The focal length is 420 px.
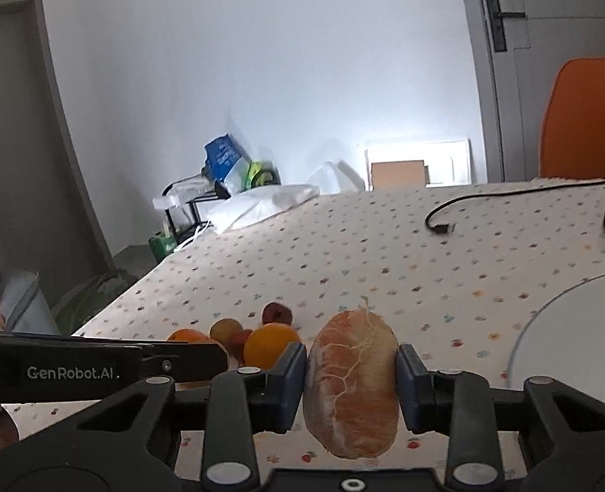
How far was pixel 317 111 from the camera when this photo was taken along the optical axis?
1.848 m

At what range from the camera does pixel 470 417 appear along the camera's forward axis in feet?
0.233

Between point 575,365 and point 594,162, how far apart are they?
544mm

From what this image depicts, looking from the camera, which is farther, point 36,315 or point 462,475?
point 36,315

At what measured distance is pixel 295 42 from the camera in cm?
173.6

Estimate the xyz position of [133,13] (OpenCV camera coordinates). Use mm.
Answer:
(-991, -1299, 1982)

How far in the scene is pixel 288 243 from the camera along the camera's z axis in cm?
48.8

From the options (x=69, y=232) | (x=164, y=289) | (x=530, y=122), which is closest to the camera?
(x=164, y=289)

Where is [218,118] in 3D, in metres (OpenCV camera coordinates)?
(-0.443, -0.651, 2.079)

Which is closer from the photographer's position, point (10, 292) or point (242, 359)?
point (242, 359)

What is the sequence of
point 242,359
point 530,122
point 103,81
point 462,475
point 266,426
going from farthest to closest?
point 103,81 → point 530,122 → point 242,359 → point 266,426 → point 462,475

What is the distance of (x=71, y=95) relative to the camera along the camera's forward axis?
2423mm

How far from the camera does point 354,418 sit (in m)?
0.106

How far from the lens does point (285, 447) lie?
216 millimetres

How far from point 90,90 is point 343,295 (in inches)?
104.72

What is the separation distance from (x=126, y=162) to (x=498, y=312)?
102.35 inches

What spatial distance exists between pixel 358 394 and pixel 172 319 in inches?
12.30

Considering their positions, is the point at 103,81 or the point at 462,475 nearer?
the point at 462,475

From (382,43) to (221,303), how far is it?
1.546 metres

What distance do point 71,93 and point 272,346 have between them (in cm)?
288.6

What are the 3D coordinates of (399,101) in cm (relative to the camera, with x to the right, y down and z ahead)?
(39.9, -61.4, 167.3)

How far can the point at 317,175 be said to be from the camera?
1.770 meters

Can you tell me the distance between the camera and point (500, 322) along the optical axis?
264mm
